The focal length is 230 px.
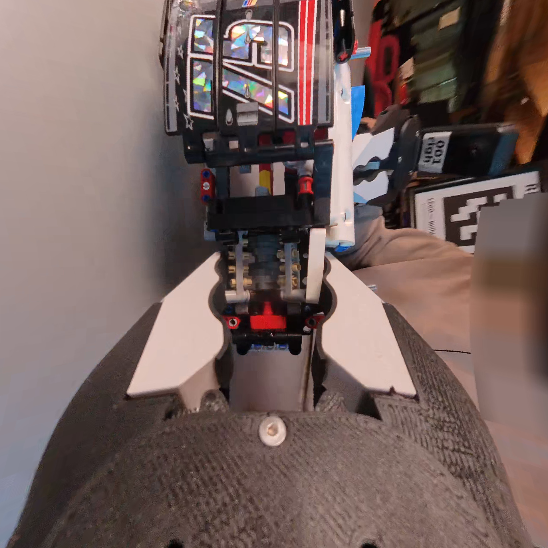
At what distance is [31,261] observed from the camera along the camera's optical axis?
99 mm

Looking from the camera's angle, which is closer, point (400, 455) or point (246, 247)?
point (400, 455)

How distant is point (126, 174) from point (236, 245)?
0.08 metres

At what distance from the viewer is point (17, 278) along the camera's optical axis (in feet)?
0.31

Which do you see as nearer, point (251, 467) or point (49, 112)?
point (251, 467)

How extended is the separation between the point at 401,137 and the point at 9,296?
1.023 ft

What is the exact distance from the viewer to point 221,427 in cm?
5.1

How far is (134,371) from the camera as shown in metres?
0.07

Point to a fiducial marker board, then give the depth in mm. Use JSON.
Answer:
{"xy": [454, 225], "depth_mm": 660}

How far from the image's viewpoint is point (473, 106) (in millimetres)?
4357

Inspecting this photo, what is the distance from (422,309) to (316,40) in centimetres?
36.1

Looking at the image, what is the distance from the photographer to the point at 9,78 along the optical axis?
0.10 metres

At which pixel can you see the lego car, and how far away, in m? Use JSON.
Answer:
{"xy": [261, 124], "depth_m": 0.094}

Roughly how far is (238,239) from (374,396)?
0.309 ft

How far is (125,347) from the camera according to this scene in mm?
73

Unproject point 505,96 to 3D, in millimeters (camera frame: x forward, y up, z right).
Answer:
(4166, 3225, 4187)

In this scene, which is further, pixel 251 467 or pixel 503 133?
pixel 503 133

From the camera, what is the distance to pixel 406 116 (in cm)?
23.2

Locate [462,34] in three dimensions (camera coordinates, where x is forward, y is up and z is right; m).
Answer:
(4.115, 4.288, 3.374)
